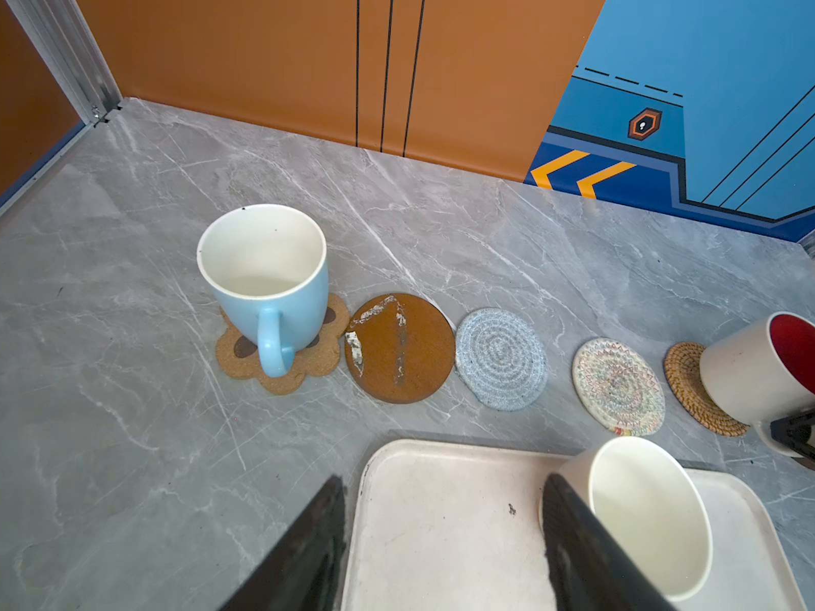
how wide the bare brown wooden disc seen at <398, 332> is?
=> 106 millimetres
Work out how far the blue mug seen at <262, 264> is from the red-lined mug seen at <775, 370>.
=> 459 millimetres
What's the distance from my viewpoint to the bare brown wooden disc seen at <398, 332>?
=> 344 millimetres
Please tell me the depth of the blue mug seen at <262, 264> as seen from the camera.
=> 292 millimetres
